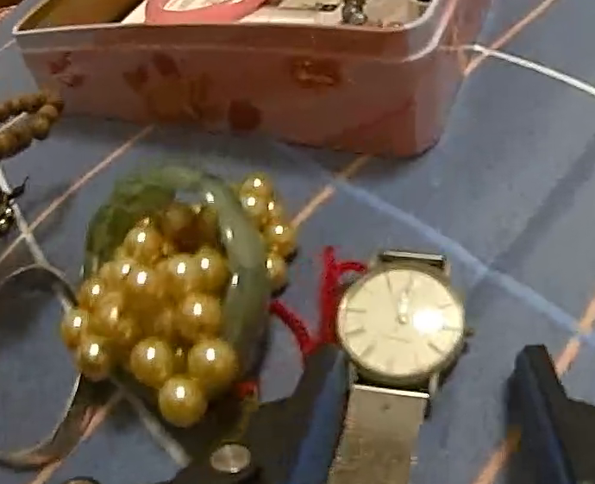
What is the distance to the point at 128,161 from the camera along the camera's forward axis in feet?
0.666

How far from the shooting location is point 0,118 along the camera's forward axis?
149 millimetres

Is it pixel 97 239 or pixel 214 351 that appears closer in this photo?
pixel 214 351

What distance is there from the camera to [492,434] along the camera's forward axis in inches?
4.35

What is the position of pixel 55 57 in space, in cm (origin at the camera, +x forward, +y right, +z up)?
(20.6, -11.1, 7.8)

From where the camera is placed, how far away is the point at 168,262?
0.123 meters

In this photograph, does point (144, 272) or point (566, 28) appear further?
point (566, 28)

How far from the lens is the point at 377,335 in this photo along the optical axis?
0.121 m

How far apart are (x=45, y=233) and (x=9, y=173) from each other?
56mm

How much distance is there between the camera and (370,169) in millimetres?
171

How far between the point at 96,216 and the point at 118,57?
7.3cm

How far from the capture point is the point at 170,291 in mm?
119

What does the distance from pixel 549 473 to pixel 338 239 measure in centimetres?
9.4

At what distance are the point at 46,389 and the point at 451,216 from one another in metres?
0.137

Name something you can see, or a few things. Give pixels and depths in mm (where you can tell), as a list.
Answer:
- silver watch (402,320): 122 mm
- green bangle (248,279)
- thin silver bangle (42,372)

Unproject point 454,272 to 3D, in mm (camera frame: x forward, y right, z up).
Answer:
(140, 43, -8)

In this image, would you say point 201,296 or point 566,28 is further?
point 566,28

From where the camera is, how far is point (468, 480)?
0.106 m
